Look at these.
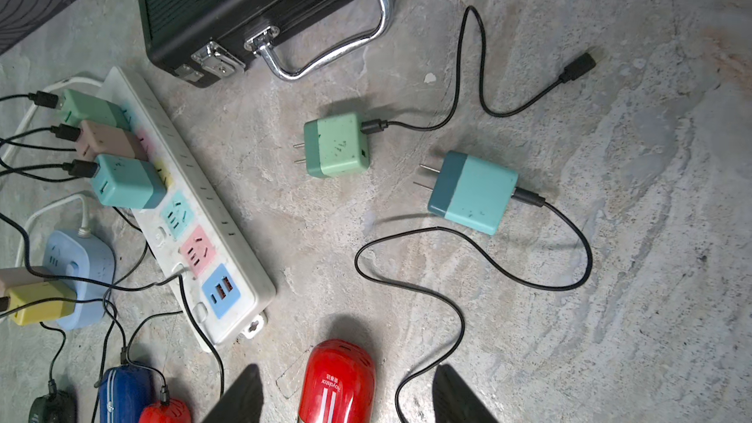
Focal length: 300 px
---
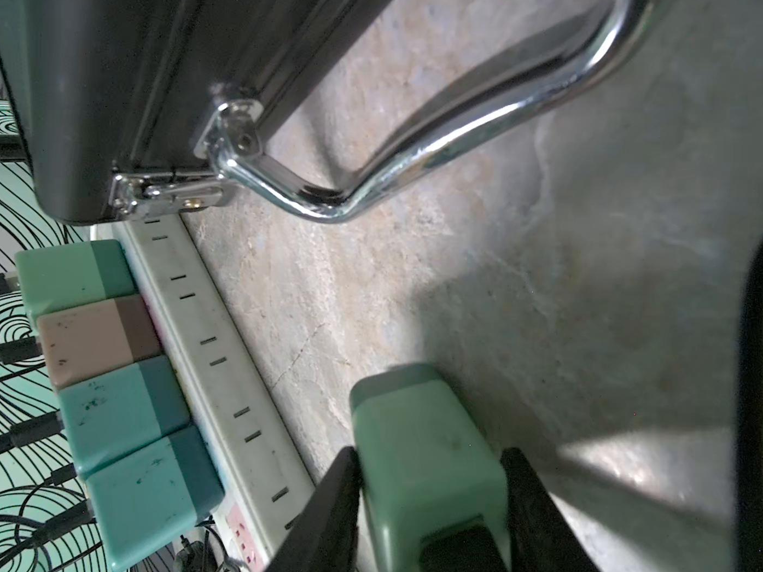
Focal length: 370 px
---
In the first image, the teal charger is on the left.
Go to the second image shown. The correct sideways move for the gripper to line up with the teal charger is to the left.
